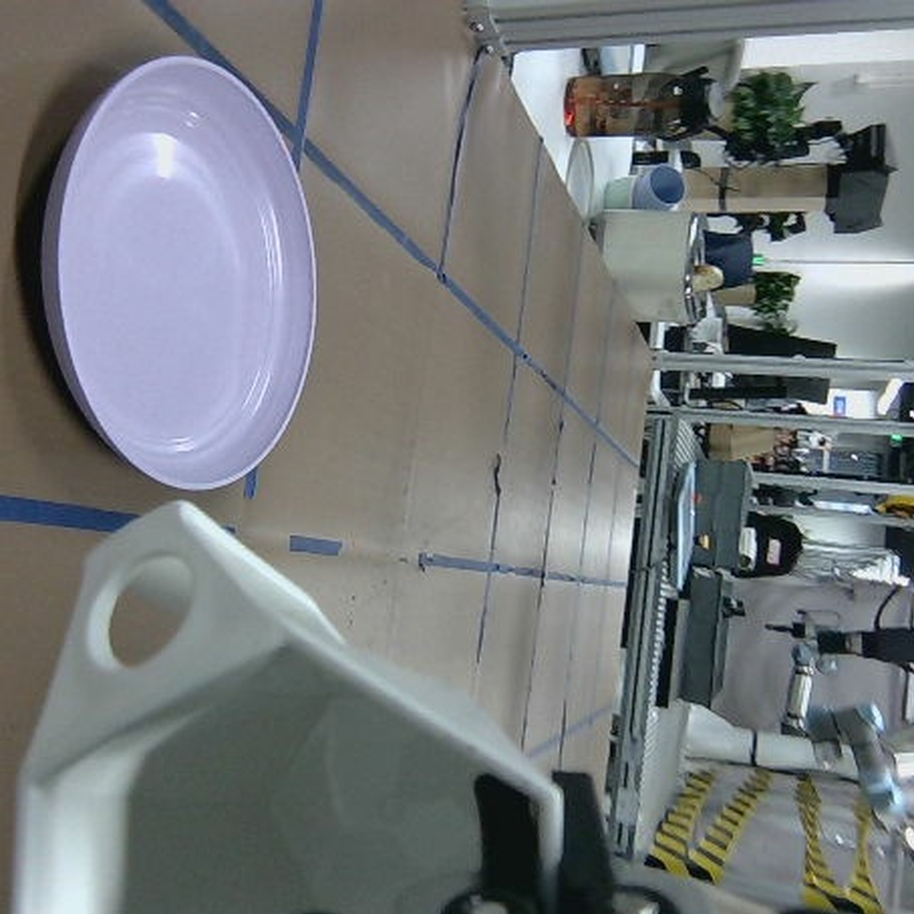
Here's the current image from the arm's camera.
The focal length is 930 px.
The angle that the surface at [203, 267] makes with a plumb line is 89°.
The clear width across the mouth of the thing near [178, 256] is 7.5 inches.
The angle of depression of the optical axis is 20°.
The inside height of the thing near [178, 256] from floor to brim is 0.8 inches.
